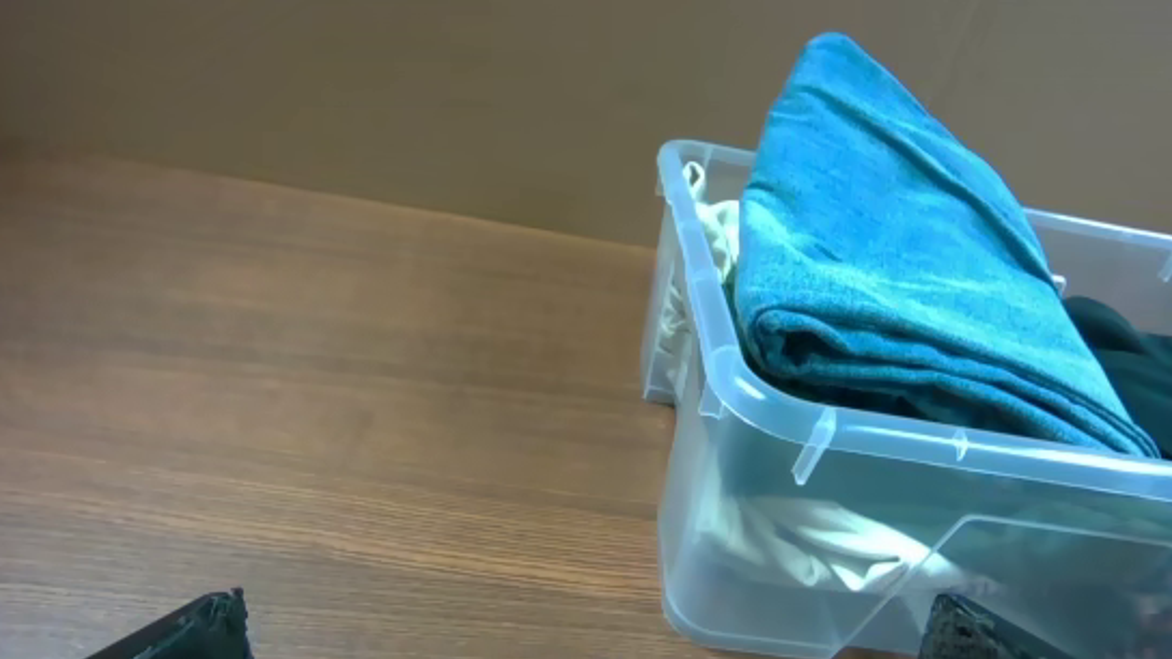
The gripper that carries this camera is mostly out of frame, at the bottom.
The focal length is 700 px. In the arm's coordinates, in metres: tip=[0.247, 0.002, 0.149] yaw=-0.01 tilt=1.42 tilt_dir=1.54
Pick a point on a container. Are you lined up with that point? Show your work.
Container: pixel (1112, 545)
Where the gripper would land if lowered straight down: below the picture
Error right in the picture ≈ 0.200 m
Error up in the picture ≈ 0.109 m
Picture right, in the arm's axes = (cos(yaw), sin(yaw)) = (cos(-0.01), sin(-0.01)) = (1.000, -0.010)
Picture up, in the arm's axes = (-sin(yaw), cos(yaw)) = (0.010, 1.000)
Move = error right * picture right + error up * picture up = 0.200 * (1.000, -0.010) + 0.109 * (0.010, 1.000) = (0.201, 0.107) m
New position = tip + move = (0.247, 0.002) + (0.201, 0.107) = (0.448, 0.109) m
Distance to move = sqrt(0.201^2 + 0.107^2) = 0.228 m
Lined up (within 0.02 m)? 0.228 >= 0.02, so no
